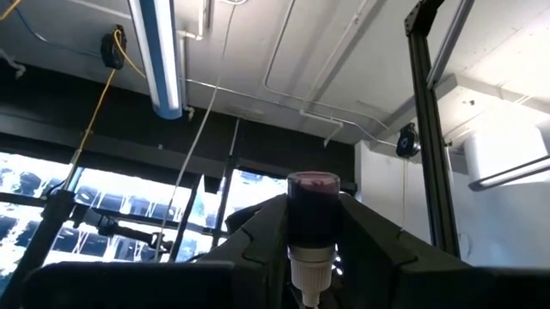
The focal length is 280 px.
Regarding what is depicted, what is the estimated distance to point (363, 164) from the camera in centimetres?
300.4

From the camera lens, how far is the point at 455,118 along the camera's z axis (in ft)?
7.24

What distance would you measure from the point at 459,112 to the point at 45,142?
3.32 metres

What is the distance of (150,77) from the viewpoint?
1.53 meters

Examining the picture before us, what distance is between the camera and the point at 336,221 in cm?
9.5

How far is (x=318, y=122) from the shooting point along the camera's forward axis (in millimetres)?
2762

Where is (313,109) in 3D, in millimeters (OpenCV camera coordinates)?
(333, -446, 2593)

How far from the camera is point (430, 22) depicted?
2.038 ft

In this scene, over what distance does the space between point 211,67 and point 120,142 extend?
103.1 centimetres

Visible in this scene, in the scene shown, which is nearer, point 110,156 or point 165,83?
point 165,83

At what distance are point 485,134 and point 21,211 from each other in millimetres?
3832

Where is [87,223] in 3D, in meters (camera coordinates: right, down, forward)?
(-0.531, 0.185, 0.769)

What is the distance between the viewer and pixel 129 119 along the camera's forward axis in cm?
246.6

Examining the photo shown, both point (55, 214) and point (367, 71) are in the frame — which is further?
point (367, 71)

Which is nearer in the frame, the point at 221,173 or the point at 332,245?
the point at 332,245

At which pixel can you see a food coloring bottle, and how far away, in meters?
(313, 225), 0.098 meters

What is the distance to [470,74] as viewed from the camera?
1859 millimetres

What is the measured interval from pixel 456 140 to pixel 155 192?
272.4 centimetres
